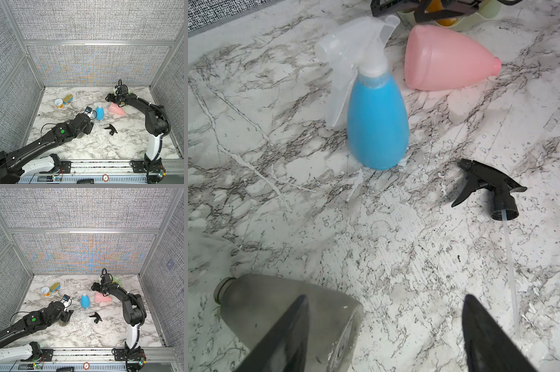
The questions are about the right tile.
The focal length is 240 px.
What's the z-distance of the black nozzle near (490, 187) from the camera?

32.2 centimetres

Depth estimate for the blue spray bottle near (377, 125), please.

26.1 centimetres

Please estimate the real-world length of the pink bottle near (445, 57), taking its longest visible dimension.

14.8 centimetres

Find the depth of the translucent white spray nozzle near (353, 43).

18.5 centimetres

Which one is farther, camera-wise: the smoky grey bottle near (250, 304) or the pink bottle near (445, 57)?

the pink bottle

